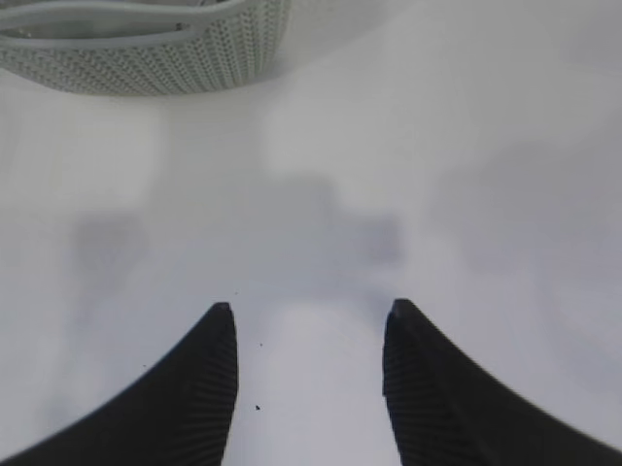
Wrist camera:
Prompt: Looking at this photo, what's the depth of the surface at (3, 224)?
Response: 9.4 inches

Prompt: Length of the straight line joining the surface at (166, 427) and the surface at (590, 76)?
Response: 10.9 inches

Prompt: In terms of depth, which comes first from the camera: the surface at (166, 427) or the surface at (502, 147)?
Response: the surface at (166, 427)

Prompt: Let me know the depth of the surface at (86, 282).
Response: 9.3 inches

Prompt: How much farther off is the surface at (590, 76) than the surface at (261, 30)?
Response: 2.5 inches

